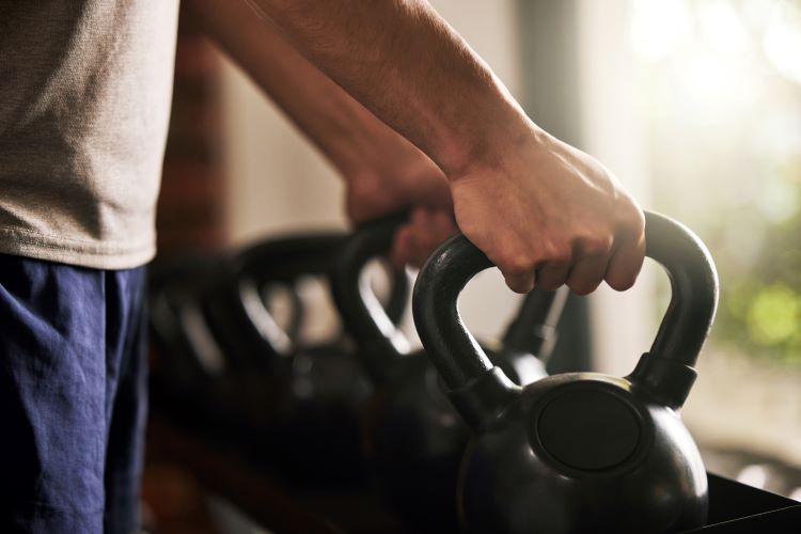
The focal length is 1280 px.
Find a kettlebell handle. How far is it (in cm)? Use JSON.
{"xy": [652, 367], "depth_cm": 80.1}
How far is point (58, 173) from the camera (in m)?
0.80
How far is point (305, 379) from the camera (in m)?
1.17
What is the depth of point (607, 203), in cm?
77.5
